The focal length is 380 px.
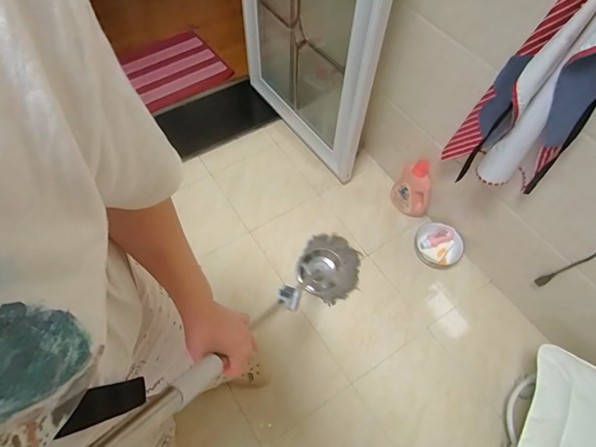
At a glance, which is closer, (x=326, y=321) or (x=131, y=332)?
(x=131, y=332)

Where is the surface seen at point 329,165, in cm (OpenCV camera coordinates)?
(13.0, -24.0, 156.1)

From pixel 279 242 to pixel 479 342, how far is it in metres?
0.74

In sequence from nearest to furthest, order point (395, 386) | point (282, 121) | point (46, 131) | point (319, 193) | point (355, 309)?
1. point (46, 131)
2. point (395, 386)
3. point (355, 309)
4. point (319, 193)
5. point (282, 121)

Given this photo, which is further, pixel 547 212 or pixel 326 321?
pixel 326 321

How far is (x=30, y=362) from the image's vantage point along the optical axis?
209 millimetres

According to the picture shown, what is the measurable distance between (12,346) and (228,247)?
1.15m

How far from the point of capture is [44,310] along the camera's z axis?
216 millimetres

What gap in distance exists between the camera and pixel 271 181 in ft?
5.08

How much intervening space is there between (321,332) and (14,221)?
109.1 cm

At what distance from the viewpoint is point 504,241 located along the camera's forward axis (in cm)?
120.2

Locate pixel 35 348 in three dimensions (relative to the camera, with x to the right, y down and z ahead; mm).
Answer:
(-146, 69, 211)

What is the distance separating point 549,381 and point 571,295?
0.899ft

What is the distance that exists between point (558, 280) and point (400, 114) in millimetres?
726

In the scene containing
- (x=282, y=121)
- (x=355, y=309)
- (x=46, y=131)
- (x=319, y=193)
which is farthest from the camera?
(x=282, y=121)

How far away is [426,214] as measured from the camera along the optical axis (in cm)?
145.7

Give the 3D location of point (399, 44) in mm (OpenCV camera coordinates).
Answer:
(323, -568, 1204)

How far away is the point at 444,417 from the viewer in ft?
3.60

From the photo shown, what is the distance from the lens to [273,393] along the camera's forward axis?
108.7 cm

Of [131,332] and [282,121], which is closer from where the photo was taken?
[131,332]

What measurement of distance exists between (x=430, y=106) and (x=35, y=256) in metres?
1.24

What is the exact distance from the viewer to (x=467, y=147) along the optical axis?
1053 mm

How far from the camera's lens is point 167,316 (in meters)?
0.56
